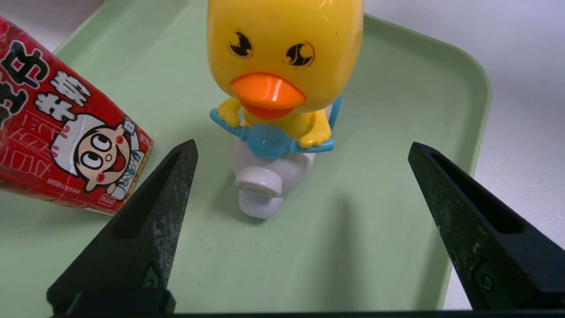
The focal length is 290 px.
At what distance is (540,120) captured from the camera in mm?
189

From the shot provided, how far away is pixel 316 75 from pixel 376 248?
0.112m

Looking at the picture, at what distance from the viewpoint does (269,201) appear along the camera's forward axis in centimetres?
14.1

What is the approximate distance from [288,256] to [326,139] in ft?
0.229

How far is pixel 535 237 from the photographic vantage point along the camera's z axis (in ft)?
0.239

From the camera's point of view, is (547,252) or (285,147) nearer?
(547,252)

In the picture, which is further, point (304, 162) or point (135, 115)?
point (135, 115)

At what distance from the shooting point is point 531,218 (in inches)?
6.47

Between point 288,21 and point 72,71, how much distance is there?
0.320ft

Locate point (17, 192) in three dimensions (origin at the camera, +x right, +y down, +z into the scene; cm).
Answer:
(-10.3, 1.2, 10.9)

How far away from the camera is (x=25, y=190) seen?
10.8 cm

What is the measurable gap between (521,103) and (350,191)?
0.460 feet

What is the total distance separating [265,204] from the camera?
5.57 inches

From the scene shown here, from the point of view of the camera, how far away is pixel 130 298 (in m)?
0.062

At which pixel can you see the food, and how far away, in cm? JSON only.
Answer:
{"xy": [66, 128], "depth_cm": 11.7}

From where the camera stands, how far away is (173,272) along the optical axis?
148 mm

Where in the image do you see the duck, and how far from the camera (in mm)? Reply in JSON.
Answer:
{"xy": [282, 88], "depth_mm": 82}

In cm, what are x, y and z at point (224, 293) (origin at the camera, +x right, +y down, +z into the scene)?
(-2.9, 6.8, 14.5)

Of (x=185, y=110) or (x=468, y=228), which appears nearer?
(x=468, y=228)
